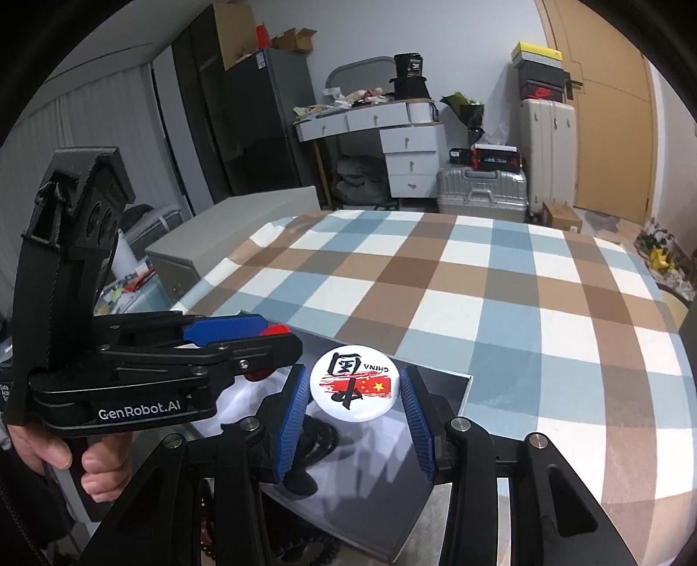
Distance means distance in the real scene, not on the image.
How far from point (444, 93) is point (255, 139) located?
145.9cm

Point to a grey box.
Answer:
(235,235)

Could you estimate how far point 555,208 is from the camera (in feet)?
3.411

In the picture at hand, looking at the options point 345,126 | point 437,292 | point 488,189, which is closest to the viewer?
point 437,292

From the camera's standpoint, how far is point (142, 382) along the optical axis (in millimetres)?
66

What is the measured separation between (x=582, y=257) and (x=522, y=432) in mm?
292

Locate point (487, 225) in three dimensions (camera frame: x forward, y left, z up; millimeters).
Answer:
(390, -214, 126)

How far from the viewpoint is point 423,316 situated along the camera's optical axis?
0.256 metres

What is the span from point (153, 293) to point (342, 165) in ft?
5.194

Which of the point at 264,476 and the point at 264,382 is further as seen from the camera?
the point at 264,382

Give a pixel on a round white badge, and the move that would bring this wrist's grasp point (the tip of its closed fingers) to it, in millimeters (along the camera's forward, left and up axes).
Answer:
(354, 383), offset (-12, 2, 0)

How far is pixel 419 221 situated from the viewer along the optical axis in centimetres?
43.9

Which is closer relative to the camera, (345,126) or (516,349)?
(516,349)

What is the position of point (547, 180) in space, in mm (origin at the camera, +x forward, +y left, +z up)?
(1065, -1028, 656)

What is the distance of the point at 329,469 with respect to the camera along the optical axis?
153 mm

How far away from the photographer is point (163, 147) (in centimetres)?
211.2

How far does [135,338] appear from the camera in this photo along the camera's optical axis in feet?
0.385

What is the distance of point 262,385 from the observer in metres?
0.220

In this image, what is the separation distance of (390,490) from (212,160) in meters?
2.870
